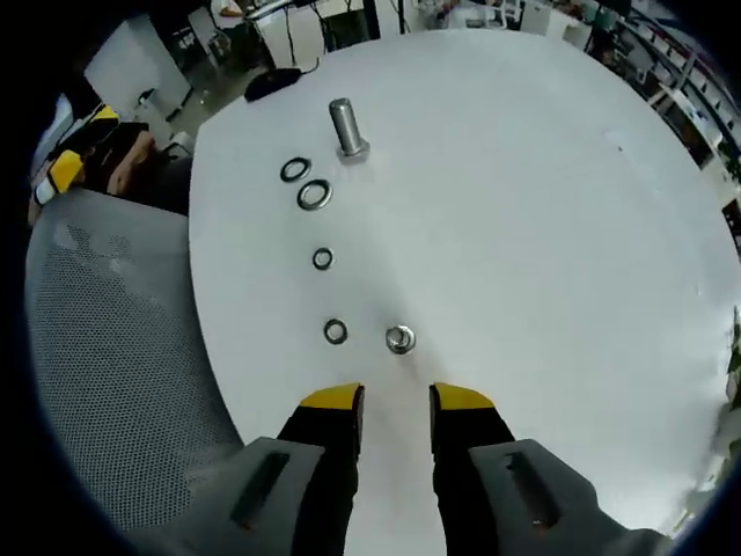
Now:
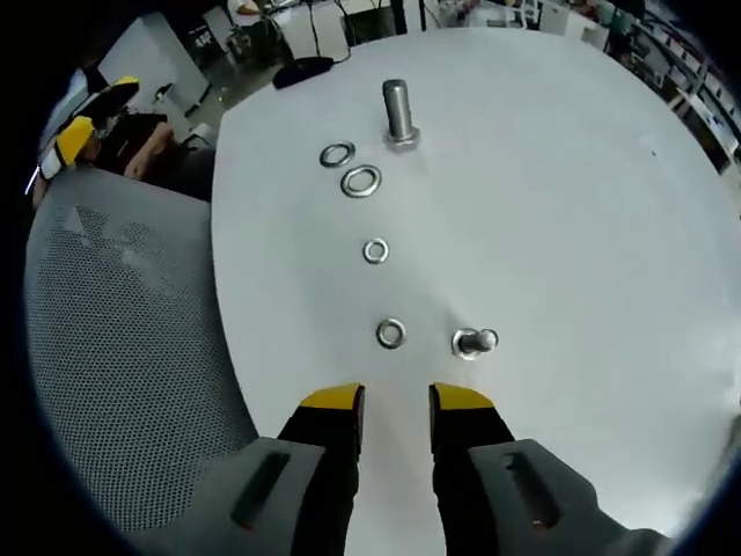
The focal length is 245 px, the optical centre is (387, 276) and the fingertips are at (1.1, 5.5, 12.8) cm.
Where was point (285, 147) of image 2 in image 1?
[251, 162]
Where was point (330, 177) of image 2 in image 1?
[289, 191]
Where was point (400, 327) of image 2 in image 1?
[344, 325]
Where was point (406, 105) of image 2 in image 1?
[353, 122]
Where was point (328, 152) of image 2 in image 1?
[287, 167]
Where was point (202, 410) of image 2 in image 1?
[184, 410]
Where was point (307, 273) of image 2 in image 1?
[268, 279]
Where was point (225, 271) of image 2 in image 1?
[202, 278]
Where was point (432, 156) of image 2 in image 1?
[382, 168]
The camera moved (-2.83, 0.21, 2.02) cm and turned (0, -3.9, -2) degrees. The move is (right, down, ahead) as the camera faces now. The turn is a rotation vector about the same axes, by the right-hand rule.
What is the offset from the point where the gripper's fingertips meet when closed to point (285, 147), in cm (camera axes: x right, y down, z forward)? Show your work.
In image 1: (251, 162)
Lens distortion: too large to triangulate
Depth ≈ 23.6 cm
Right of the camera ≈ -11.8 cm
Down from the camera ≈ -14.9 cm
Offset = (right, down, depth) - fingertips = (-11.8, -14.9, 23.6) - (1.1, 5.5, 12.8) = (-12.9, -20.4, 10.8) cm
Would closing now pinch that exact spot? no
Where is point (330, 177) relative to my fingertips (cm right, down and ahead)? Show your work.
In image 1: (289, 191)
Lens distortion: too large to triangulate
Depth ≈ 20.6 cm
Right of the camera ≈ -5.2 cm
Down from the camera ≈ -9.0 cm
Offset = (right, down, depth) - fingertips = (-5.2, -9.0, 20.6) - (1.1, 5.5, 12.8) = (-6.3, -14.5, 7.8) cm
Would closing now pinch that exact spot? no
